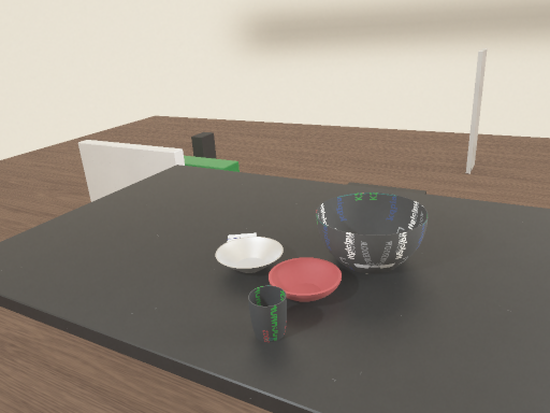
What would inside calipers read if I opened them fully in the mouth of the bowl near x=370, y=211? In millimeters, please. 195 millimetres
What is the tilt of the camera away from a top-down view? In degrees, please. 68°
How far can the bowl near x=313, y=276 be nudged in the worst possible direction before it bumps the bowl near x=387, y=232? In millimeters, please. 18 millimetres
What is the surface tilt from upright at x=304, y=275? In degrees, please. 55°
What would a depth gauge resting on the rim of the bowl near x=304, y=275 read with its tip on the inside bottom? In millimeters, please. 31 millimetres
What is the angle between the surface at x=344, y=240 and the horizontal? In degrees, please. 84°
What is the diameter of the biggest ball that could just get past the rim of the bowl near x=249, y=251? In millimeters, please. 120 millimetres
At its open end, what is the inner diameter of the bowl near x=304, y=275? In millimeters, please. 112 millimetres
